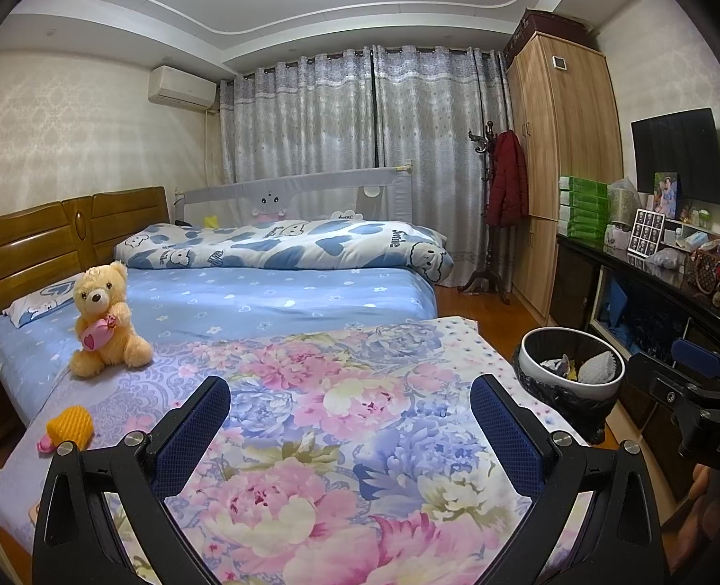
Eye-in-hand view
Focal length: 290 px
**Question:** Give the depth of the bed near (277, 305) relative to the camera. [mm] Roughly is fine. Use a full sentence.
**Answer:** The bed near (277, 305) sits 841 mm from the camera.

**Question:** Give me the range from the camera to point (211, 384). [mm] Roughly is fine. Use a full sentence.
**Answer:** Seen from the camera, point (211, 384) lies at a depth of 88 mm.

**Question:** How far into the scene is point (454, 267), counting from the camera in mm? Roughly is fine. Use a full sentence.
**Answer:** Looking through the camera, point (454, 267) is about 2528 mm away.

